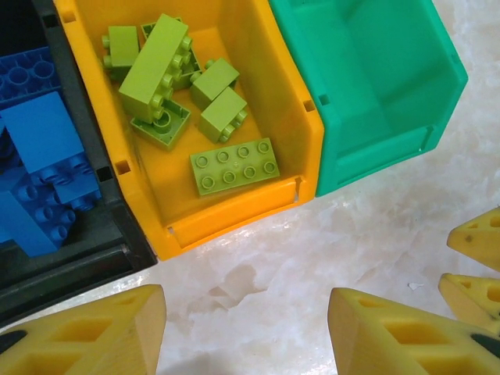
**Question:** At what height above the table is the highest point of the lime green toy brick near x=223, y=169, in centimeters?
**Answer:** roughly 3 cm

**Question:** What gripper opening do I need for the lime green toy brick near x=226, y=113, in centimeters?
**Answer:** roughly 4 cm

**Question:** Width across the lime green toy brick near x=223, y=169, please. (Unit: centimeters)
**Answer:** roughly 3 cm

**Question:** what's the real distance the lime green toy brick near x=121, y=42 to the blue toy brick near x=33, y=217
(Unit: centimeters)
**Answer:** roughly 13 cm

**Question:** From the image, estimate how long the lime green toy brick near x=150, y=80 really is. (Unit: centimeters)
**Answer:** roughly 7 cm

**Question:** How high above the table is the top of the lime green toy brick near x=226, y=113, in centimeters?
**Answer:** roughly 4 cm

